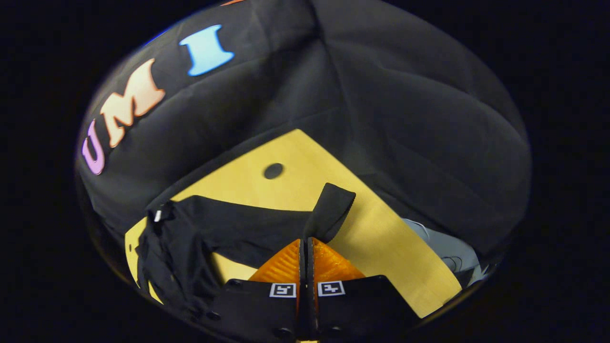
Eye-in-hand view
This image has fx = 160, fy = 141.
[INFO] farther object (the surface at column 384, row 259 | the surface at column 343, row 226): The surface at column 343, row 226
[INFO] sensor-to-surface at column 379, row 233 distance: 197 millimeters
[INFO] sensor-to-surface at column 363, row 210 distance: 227 millimeters
